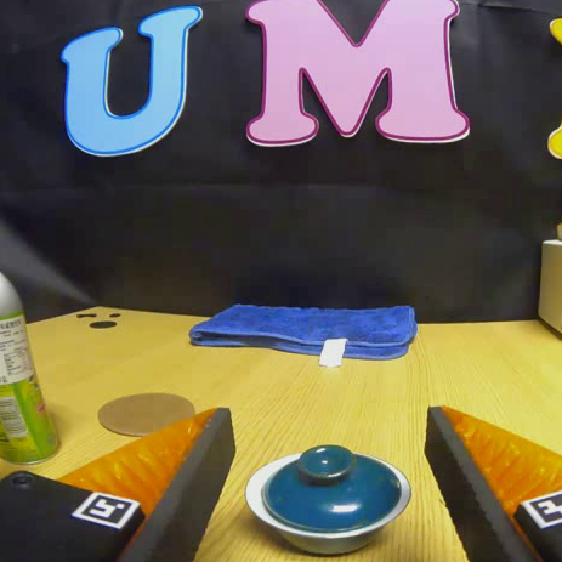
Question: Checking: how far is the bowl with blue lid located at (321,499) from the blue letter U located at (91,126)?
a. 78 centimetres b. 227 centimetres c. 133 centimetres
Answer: a.

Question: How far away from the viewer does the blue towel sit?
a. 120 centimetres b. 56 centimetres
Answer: b.

